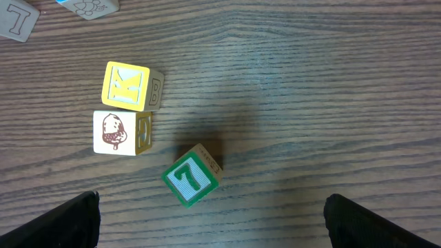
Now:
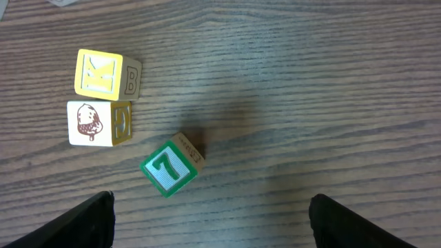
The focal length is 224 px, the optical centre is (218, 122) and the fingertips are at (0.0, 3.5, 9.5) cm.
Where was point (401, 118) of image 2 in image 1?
[417, 134]
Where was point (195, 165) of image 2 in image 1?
[216, 176]
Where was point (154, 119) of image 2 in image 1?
[173, 129]
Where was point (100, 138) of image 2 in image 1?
[124, 147]
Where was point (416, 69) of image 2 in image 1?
[433, 87]
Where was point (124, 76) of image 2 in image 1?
[149, 88]
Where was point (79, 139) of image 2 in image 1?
[103, 148]
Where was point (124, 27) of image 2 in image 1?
[148, 40]
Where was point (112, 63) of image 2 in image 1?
[139, 75]
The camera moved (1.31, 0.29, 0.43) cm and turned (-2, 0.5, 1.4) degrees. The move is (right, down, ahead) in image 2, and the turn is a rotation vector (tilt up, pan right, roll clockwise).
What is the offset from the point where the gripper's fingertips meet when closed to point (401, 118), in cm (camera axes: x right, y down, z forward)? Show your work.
Same point in image 1: (417, 134)
Lens distortion: small, but there's too little parallax to triangulate reliably
Depth ≈ 15.9 cm
Right of the camera ≈ 13.2 cm
Down from the camera ≈ -0.3 cm
Offset = (right, down, depth) − fingertips = (13.2, -0.3, 15.9) − (0.0, 3.5, 9.5) = (13.2, -3.8, 6.4) cm
If I closed now, would that point be between the fingertips? no
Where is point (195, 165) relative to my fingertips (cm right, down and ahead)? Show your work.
Same point in image 1: (216, 176)
Lens distortion: small
With the camera's turn undone = (216, 176) rotated by (2, -0.5, -1.4) degrees = (215, 168)
Parallax in x = 215 − 195 = 20 px
Pixels from centre = 215 − 218 = -3 px
Depth = (focal length × move right − pixels from centre × move ahead) / parallax = (224 × 1.31 − (-3) × 0.43) / 20 = (293.44 − (-1.29)) / 20 = 294.73 / 20 = 14.7 cm
Right of the camera = (x − centre x) × depth / focal length = (195 − 218) × 14.7 / 224 = -1.5 cm
Down from the camera = (y − centre y) × depth / focal length = (165 − 122) × 14.7 / 224 = 2.8 cm
Offset = (right, down, depth) − fingertips = (-1.5, 2.8, 14.7) − (0.0, 3.5, 9.5) = (-1.5, -0.7, 5.2) cm
If I closed now, would that point be between the fingertips? no
